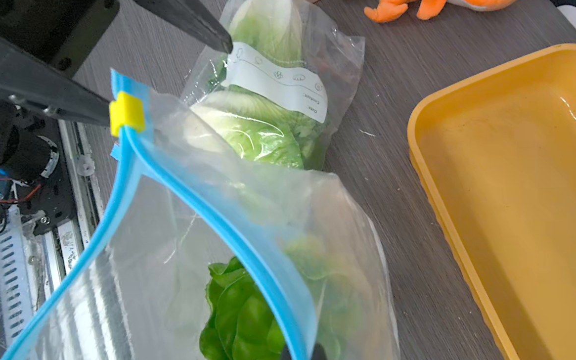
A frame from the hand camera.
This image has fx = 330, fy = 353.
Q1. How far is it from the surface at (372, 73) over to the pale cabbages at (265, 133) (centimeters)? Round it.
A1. Around 20 cm, point to point.

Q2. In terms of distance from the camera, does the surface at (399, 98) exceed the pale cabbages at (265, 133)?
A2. Yes

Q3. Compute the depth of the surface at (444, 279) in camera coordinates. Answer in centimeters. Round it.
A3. Around 38 cm.

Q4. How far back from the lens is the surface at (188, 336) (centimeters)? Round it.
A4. Roughly 41 cm from the viewpoint.

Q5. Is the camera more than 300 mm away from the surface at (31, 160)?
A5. Yes

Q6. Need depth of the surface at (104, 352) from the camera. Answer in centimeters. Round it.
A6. Roughly 42 cm.

